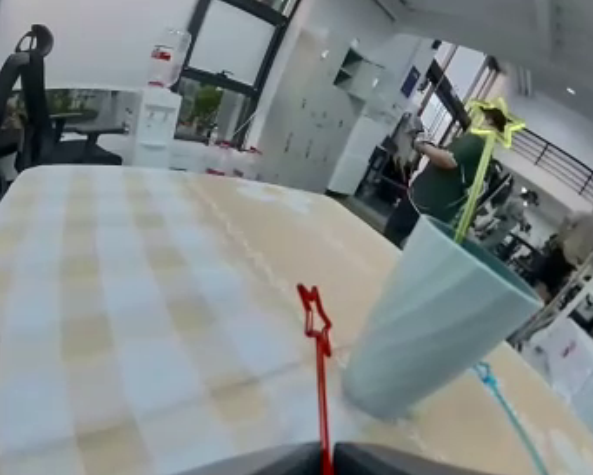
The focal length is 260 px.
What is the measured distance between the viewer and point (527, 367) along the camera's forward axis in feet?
0.909

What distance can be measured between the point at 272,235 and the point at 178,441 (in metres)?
0.271

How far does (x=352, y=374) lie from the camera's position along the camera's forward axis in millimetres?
151

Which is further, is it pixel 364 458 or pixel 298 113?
pixel 298 113

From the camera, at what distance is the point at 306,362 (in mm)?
172

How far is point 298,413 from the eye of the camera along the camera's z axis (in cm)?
13.2

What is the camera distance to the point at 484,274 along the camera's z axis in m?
0.091

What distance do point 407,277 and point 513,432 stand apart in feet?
0.749

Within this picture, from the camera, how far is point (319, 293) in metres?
0.262

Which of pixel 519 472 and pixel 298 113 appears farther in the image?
pixel 298 113

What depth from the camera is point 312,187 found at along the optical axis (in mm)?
3236

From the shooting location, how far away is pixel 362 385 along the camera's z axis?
14.3 centimetres

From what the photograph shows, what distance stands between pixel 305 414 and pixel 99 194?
0.343 m

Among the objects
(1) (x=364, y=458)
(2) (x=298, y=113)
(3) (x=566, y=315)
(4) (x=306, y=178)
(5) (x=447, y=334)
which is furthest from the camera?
(4) (x=306, y=178)

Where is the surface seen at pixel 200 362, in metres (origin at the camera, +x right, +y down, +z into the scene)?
(-0.061, 0.074, 0.145)

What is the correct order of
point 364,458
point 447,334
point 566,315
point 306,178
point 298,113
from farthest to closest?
point 306,178 > point 298,113 > point 566,315 > point 447,334 > point 364,458

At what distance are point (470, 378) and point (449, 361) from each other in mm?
171

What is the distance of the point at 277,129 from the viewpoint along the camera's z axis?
2.751 metres

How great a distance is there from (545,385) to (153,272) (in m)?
0.533

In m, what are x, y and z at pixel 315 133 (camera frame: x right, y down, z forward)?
(0.189, -1.122, 2.851)

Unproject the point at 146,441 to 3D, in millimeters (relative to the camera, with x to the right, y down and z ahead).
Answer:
(-76, 91, 92)

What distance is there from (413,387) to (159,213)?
0.312m

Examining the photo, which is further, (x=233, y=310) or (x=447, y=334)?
(x=233, y=310)
